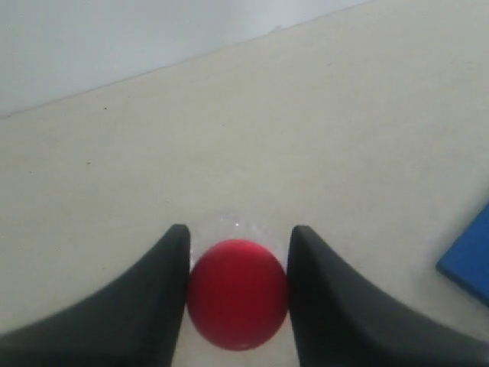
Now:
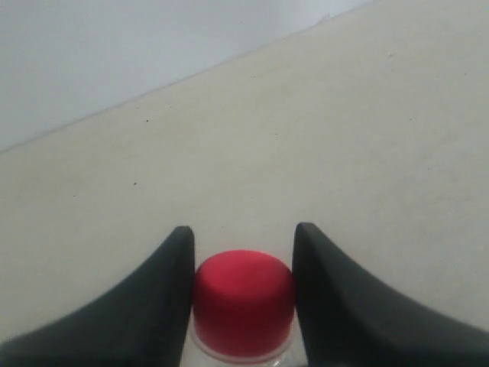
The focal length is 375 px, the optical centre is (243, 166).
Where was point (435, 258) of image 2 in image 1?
[358, 227]
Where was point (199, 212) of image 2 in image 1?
[155, 194]
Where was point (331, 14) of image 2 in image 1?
[285, 26]
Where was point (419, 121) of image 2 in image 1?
[355, 116]
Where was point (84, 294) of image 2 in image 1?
[45, 265]
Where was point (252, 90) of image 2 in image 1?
[211, 90]
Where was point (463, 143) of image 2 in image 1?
[390, 134]
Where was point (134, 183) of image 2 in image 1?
[97, 170]
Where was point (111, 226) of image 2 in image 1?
[73, 207]
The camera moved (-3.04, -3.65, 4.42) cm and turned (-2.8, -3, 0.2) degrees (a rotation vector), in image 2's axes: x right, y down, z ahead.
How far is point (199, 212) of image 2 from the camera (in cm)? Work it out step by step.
In image 1: (155, 194)
Lens distortion: small
Without the rotation = (155, 194) rotated by (2.8, 3, -0.2) degrees = (176, 176)
Parallax in y = 176 - 212 = -36 px
Pixels from centre = 176 - 166 = 10 px
Depth = (focal length * move down - pixels from centre * move ahead) / parallax = (375 * (-3.65) - 10 * 4.42) / (-36) = (-1368.75 - 44.2) / (-36) = -1412.95 / (-36) = 39.2 cm
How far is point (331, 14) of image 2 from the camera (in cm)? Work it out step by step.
In image 1: (285, 26)
Lens distortion: small
Without the rotation = (285, 26) rotated by (2.8, 3, -0.2) degrees = (306, 3)
Parallax in x = 306 - 331 = -25 px
Pixels from centre = 306 - 243 = 63 px
Depth = (focal length * move right - pixels from centre * move ahead) / parallax = (375 * (-3.04) - 63 * 4.42) / (-25) = (-1140 - 278.46) / (-25) = -1418.46 / (-25) = 56.7 cm
